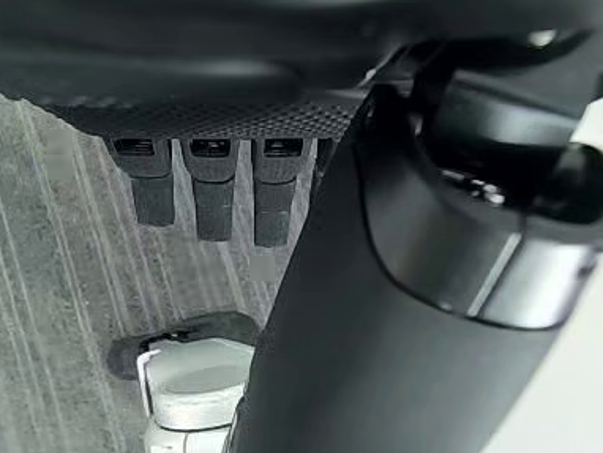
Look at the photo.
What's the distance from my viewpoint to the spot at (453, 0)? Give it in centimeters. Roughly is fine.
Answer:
5 centimeters
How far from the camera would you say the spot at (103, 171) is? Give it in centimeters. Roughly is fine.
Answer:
55 centimeters
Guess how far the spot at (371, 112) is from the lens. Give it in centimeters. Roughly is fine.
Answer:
7 centimeters
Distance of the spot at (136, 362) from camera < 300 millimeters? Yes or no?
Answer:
No
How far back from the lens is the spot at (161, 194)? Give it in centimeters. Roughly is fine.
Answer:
16 centimeters
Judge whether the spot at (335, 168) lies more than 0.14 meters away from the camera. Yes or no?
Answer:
No
